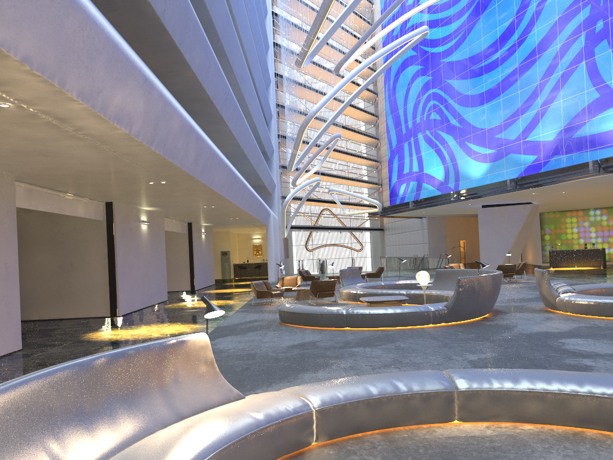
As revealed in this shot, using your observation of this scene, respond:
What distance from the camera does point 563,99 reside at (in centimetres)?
2428

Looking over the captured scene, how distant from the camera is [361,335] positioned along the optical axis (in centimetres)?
1017

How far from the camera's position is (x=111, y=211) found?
51.9ft

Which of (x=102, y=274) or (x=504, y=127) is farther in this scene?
(x=504, y=127)

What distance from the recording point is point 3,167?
9.65m

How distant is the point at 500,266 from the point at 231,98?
1300 centimetres

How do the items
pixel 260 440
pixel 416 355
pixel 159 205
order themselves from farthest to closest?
pixel 159 205, pixel 416 355, pixel 260 440

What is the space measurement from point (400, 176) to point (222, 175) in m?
27.0

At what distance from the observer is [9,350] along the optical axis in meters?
9.98

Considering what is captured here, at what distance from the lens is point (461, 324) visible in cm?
1104

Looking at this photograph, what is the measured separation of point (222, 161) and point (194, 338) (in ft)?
33.0

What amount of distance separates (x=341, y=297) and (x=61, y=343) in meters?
8.96

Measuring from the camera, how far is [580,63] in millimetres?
23220

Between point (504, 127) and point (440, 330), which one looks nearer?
point (440, 330)

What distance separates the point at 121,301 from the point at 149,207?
3.76 m

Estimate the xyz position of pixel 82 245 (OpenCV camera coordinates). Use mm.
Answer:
(-6702, -86, 15861)

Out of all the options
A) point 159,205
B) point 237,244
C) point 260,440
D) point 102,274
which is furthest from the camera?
point 237,244

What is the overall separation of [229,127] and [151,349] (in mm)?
14743

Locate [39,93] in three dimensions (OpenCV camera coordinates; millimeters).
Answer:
(-2813, -1634, 5596)

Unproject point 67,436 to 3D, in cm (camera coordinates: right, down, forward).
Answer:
(-146, 115, 324)

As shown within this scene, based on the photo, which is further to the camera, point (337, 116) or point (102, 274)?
point (337, 116)

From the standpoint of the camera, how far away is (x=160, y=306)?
18.7m

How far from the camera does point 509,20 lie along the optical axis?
27540 mm
